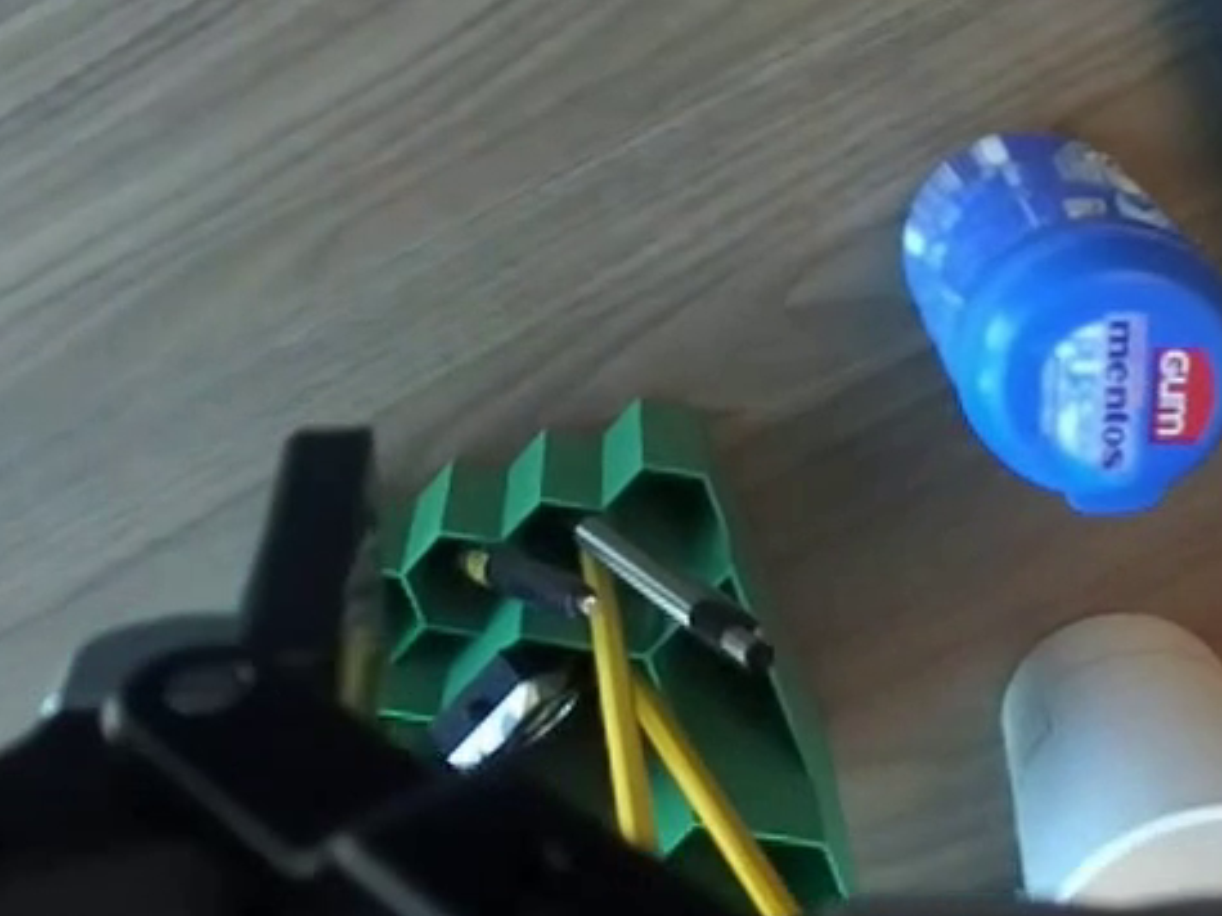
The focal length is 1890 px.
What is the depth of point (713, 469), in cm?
45.9
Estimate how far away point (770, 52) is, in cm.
44.7
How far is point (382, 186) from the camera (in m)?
0.462
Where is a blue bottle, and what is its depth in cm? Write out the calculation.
Location: (1068, 299)
Opposite edges: (963, 408), (1172, 224)
Size in pixels = √((1172 − 963)² + (408 − 224)²) = 278 px
Actual size ≈ 5.4 cm
Distance = focal length × actual size / size in pixels = 1890 × 5.4 / 278 = 36.7 cm
